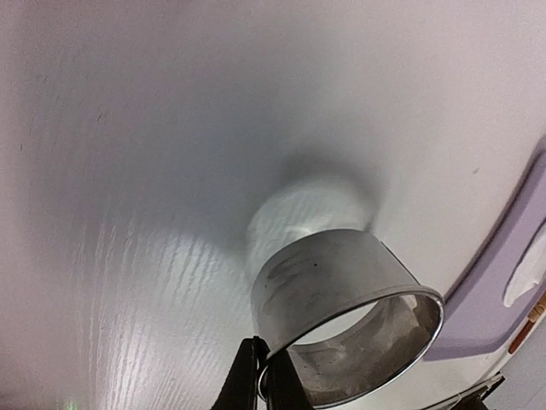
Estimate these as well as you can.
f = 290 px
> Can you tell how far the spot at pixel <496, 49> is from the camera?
11.2 cm
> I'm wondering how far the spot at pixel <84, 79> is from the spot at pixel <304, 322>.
10.2 cm
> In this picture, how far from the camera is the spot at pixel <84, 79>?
7.7 cm
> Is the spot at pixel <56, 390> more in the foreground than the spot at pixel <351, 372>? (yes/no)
no
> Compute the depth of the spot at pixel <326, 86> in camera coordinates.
10.0 cm
